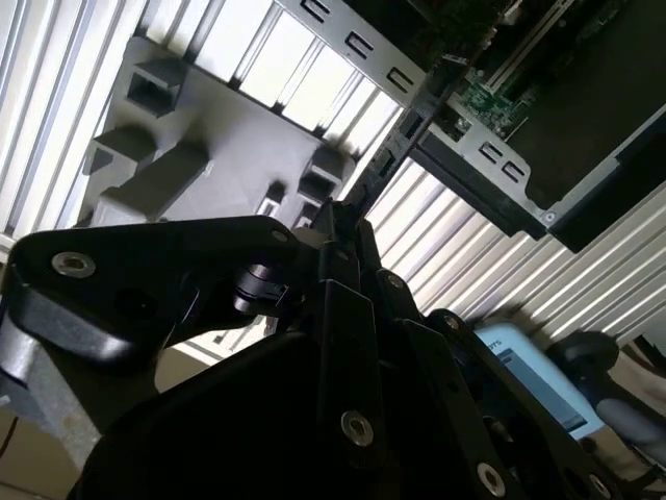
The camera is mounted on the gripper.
- sensor-to-pixel (544, 195) distance: 21 centimetres
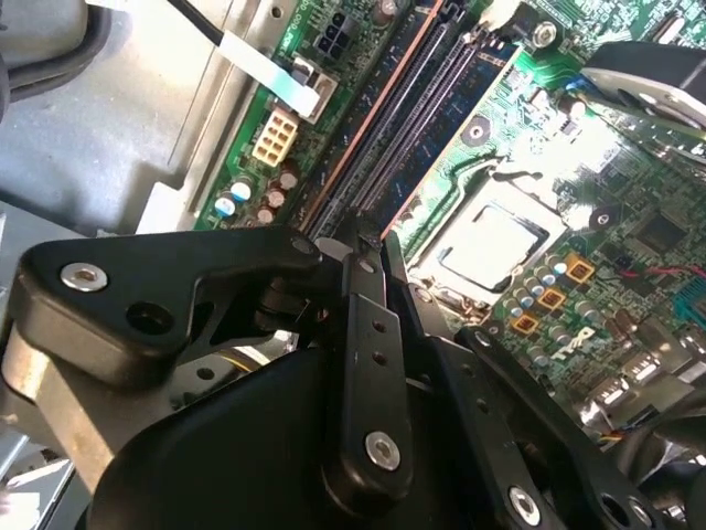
- sensor-to-pixel (61, 192) distance: 20 centimetres
